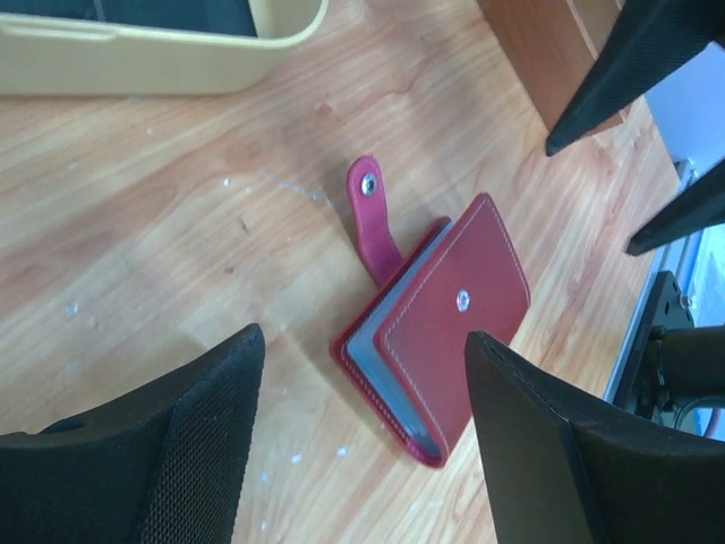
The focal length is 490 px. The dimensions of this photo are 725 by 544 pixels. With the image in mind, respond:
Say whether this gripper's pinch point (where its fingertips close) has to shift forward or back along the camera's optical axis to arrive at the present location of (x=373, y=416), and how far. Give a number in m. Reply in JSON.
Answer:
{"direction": "forward", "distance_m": 0.060}

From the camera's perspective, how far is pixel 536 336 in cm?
30.0

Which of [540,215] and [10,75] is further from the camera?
[540,215]

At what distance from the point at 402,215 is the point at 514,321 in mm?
77

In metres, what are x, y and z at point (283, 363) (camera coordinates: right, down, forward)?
(-0.030, 0.035, 0.186)

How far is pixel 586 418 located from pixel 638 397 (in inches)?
13.05

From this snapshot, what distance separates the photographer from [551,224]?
0.336 m

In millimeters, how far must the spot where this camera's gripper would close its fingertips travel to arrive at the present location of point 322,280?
61

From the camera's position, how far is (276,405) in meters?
0.182

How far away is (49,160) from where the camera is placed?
0.148 metres

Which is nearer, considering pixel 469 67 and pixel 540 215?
pixel 469 67

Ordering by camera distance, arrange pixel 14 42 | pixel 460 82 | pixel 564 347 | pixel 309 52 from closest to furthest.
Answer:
pixel 14 42 → pixel 309 52 → pixel 460 82 → pixel 564 347

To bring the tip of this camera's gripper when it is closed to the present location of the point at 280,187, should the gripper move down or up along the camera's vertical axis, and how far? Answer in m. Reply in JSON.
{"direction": "up", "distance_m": 0.054}

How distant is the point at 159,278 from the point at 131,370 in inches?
1.21

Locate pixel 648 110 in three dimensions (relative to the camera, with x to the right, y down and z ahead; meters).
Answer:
(0.303, -0.171, 0.512)

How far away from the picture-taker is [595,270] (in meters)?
0.367

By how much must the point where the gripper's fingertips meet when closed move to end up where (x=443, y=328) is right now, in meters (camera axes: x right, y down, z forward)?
(0.032, 0.003, 0.052)

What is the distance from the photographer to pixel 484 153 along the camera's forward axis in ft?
0.979

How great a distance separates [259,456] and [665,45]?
206 mm

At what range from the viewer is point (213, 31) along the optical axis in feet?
0.560

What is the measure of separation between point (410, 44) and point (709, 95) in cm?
44.6

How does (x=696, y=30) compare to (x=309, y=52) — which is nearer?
(x=696, y=30)

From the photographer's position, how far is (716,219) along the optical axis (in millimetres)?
169

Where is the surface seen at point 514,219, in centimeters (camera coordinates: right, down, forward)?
(9.6, -3.3, 30.7)

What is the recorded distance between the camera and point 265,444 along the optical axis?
17.6 cm

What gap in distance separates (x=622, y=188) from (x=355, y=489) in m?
0.367

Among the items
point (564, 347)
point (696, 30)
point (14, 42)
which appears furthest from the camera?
point (564, 347)
